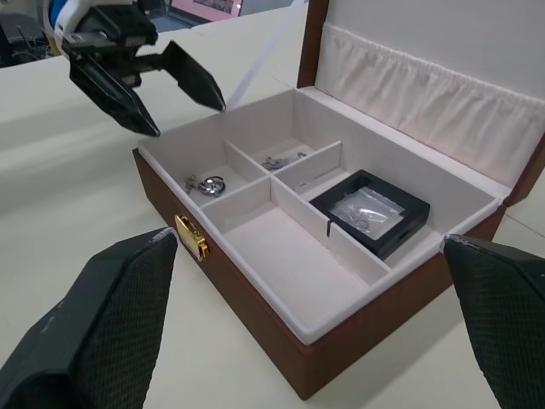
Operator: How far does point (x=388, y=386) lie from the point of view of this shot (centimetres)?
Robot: Maybe 21.8 centimetres.
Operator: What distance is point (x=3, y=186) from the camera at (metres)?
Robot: Close to 0.384 metres.
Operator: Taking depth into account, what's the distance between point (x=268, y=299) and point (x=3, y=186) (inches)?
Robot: Around 12.8 inches, point to point.
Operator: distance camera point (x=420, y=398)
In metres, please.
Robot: It's 0.213 metres away.
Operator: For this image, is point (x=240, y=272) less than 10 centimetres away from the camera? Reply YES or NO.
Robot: NO
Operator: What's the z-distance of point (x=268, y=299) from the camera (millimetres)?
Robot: The depth is 203 millimetres.
